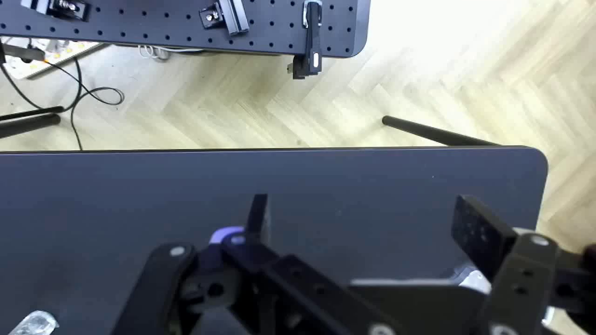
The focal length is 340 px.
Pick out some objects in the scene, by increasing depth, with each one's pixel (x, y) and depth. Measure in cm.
1. black metal clamp: [309, 63]; 52.3 cm
2. black perforated board: [276, 27]; 52.3 cm
3. white power strip: [57, 52]; 121.3 cm

